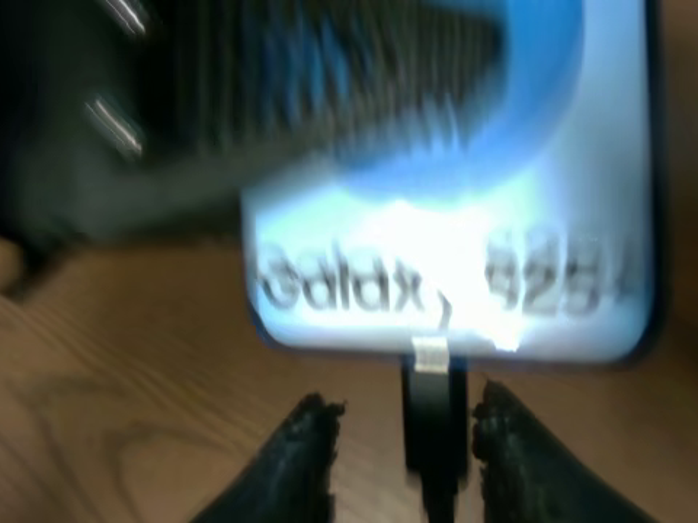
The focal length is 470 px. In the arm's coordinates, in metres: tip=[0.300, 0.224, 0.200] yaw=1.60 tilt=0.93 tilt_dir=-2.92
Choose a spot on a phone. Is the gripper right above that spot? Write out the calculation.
Phone: pixel (461, 244)
Spot straight below the gripper: (478, 478)
Offset right in the image: about 0.019 m (as if seen from straight overhead; perspective puts the point's pixel left of the landing spot)
Offset up in the image: about 0.024 m
Image right, in the arm's axes = (cos(yaw), sin(yaw)) = (cos(1.60), sin(1.60)) = (-0.029, 1.000)
Image up, in the arm's axes = (-sin(yaw), cos(yaw)) = (-1.000, -0.029)
Move = offset right * image right + offset up * image up = 0.019 * (-0.029, 1.000) + 0.024 * (-1.000, -0.029) = (-0.025, 0.018) m
Target = tip + move = (0.300, 0.224) + (-0.025, 0.018) = (0.275, 0.242) m
Length of the move = sqrt((-0.025)^2 + 0.018^2) = 0.031 m
Lined up (within 0.02 m)? 0.031 >= 0.02, so no
